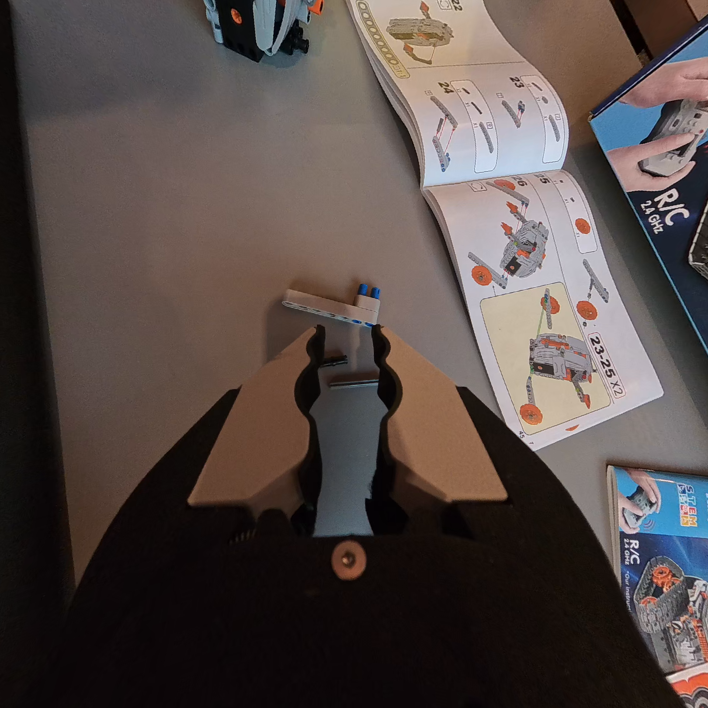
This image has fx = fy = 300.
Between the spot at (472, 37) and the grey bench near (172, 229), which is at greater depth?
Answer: The spot at (472, 37).
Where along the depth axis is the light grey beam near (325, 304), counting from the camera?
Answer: About 17 cm.
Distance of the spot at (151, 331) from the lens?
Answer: About 16 cm.
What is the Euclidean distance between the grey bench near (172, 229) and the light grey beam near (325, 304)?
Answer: About 10 cm.
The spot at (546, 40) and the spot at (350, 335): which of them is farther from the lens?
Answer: The spot at (546, 40).
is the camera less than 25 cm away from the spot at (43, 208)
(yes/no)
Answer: Yes.
